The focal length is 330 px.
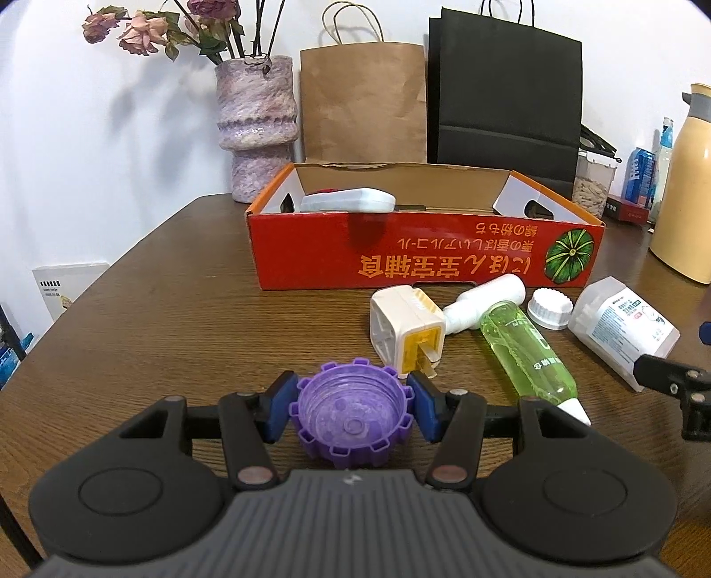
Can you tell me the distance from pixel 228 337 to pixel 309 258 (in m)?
0.09

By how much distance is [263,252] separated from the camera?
0.835 feet

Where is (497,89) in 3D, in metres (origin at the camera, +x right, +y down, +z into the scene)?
(0.215, -0.309, 0.390)

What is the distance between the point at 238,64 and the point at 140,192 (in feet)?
1.29

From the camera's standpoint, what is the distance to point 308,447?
118 millimetres

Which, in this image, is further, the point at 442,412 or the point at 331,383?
the point at 331,383

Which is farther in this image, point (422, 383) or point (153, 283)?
point (153, 283)

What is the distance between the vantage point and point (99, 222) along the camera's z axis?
2.067 ft

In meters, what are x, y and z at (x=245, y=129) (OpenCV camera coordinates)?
(-0.158, -0.245, 0.422)

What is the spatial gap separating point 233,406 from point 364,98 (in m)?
0.50

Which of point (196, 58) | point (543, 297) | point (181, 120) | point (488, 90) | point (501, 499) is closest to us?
point (501, 499)

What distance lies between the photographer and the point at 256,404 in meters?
0.10

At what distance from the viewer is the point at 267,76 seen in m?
0.39

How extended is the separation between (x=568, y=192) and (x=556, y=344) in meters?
0.39

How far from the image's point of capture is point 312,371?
0.20m

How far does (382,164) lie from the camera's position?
0.43 m

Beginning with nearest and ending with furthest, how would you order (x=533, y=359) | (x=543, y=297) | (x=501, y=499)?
(x=501, y=499) < (x=533, y=359) < (x=543, y=297)

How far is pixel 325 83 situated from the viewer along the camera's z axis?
0.45 m

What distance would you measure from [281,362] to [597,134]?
731mm

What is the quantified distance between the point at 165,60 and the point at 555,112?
2.329 feet

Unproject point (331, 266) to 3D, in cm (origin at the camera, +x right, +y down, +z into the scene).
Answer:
(-1.8, -2.4, 26.3)

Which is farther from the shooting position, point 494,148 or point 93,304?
point 494,148

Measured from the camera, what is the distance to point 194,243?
1.230 feet
